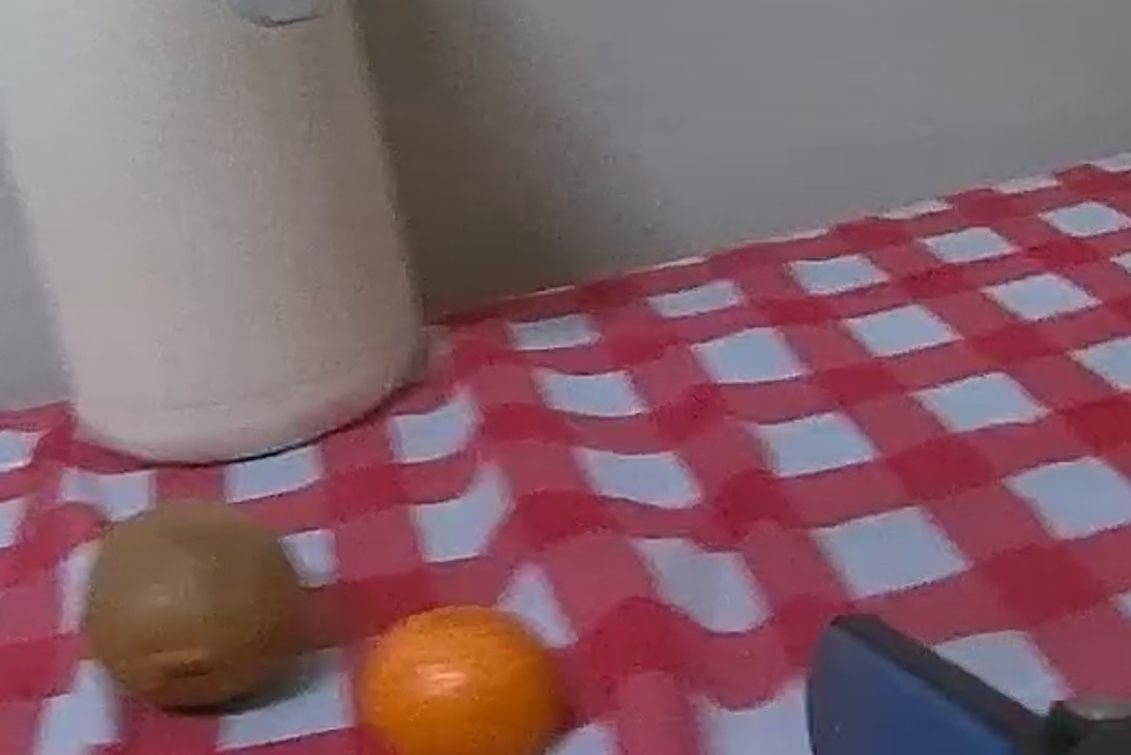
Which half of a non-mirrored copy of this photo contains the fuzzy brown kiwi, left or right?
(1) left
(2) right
(1)
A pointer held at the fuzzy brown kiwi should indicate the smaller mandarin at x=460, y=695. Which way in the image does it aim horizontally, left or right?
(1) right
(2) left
(1)
